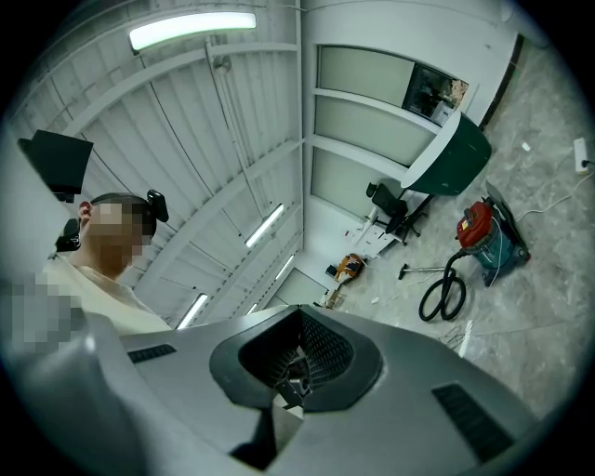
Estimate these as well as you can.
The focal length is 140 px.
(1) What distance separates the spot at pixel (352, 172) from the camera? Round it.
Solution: Seen from the camera, the spot at pixel (352, 172) lies at a depth of 277 centimetres.
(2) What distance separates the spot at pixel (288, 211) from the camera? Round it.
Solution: Seen from the camera, the spot at pixel (288, 211) lies at a depth of 406 centimetres.
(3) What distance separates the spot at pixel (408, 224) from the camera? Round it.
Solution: Seen from the camera, the spot at pixel (408, 224) lies at a depth of 216 centimetres.
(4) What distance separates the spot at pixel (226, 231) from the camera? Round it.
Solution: Seen from the camera, the spot at pixel (226, 231) lies at a depth of 245 centimetres.
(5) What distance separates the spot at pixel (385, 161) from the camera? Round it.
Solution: Seen from the camera, the spot at pixel (385, 161) lies at a depth of 208 centimetres.
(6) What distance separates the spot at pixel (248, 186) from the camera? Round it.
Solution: Seen from the camera, the spot at pixel (248, 186) lies at a depth of 231 centimetres.
